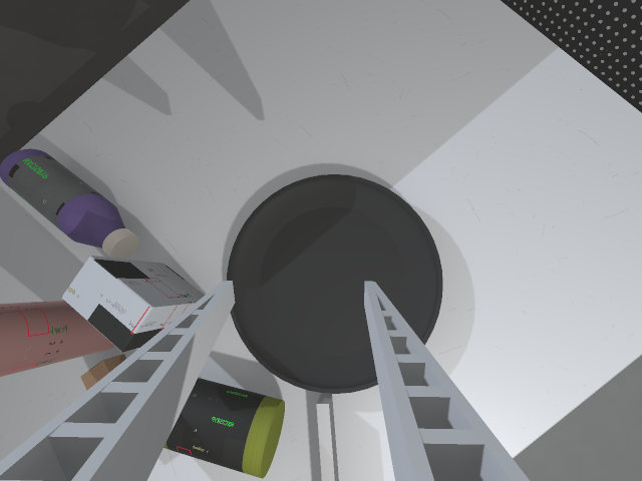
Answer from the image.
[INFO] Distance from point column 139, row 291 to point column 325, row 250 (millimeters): 160 mm
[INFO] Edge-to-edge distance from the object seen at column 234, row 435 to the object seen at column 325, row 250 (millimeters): 14 mm
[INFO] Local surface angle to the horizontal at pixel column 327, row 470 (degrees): 0°
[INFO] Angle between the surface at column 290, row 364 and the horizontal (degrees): 23°
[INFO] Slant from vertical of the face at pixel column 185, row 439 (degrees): 79°
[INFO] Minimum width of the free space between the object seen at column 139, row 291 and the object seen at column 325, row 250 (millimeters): 24 mm
